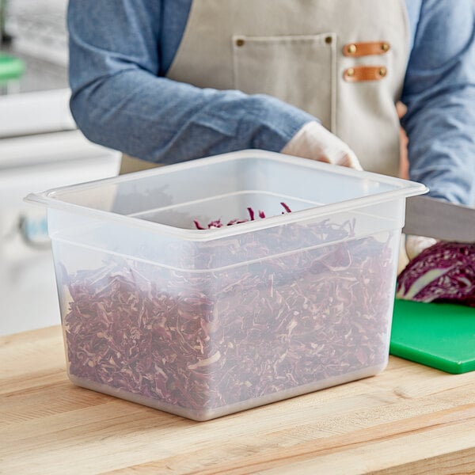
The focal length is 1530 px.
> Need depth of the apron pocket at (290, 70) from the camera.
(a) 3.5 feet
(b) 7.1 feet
b
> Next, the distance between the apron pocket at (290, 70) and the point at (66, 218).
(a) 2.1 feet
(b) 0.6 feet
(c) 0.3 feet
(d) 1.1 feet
a
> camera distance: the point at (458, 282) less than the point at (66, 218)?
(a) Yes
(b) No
b
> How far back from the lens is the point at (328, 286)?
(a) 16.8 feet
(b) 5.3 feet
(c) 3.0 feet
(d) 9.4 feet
b
